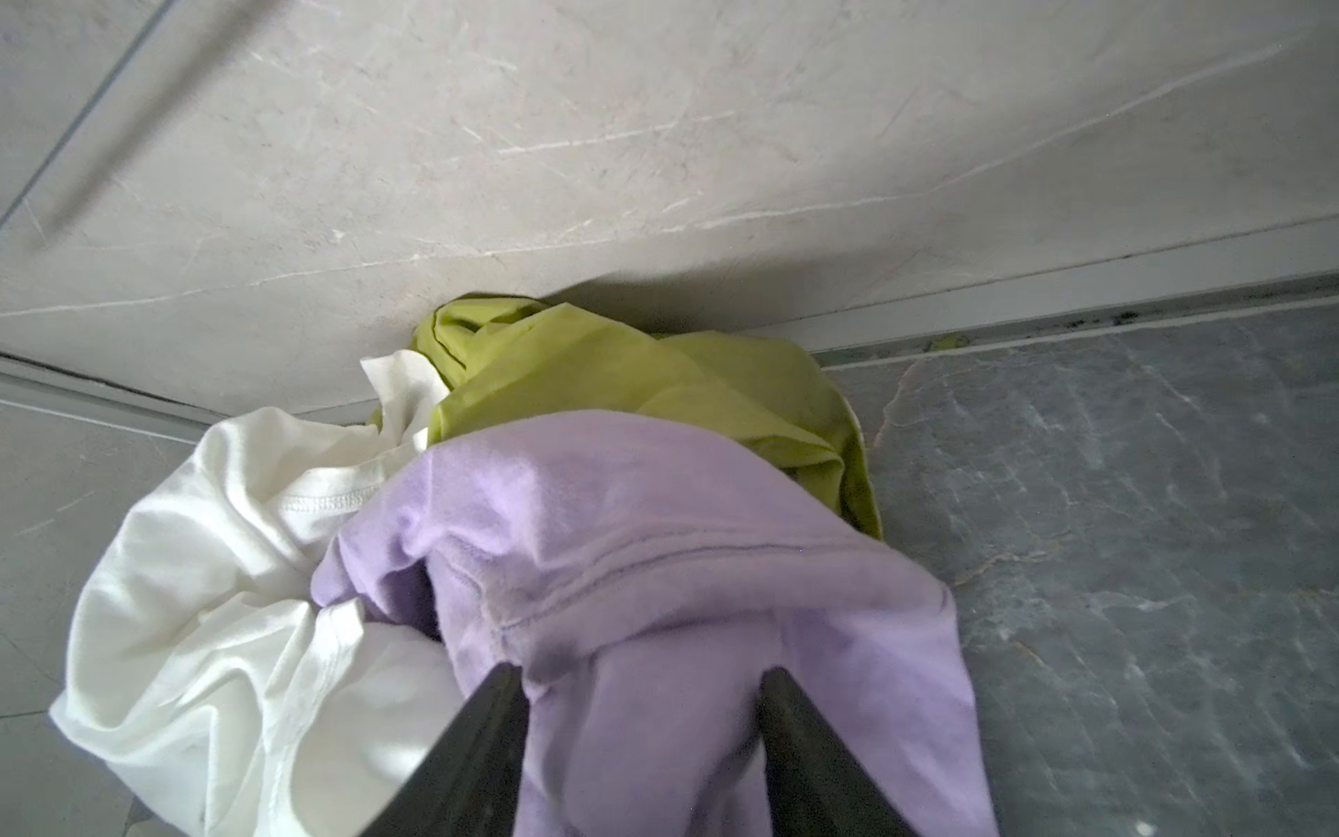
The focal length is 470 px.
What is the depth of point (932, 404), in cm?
21.0
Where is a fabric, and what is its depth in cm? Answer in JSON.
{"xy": [527, 358], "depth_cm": 20.0}
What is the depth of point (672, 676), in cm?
8.2
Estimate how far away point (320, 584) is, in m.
0.196
